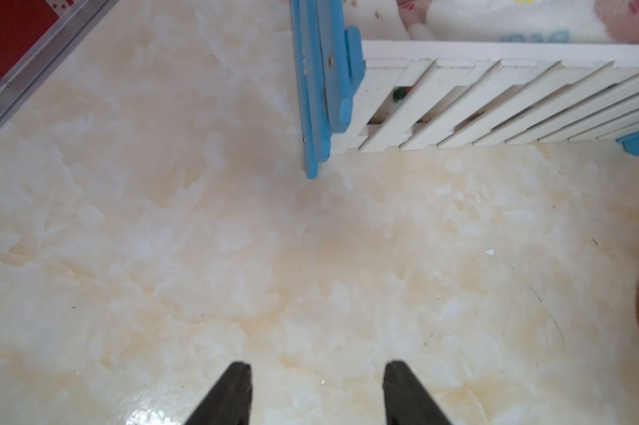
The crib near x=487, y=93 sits 6 inches from the gripper's fingertips.
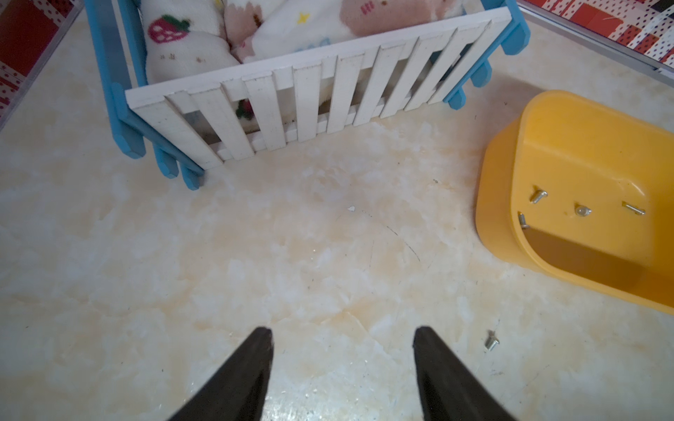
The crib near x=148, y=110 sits 6 inches from the gripper's fingertips.
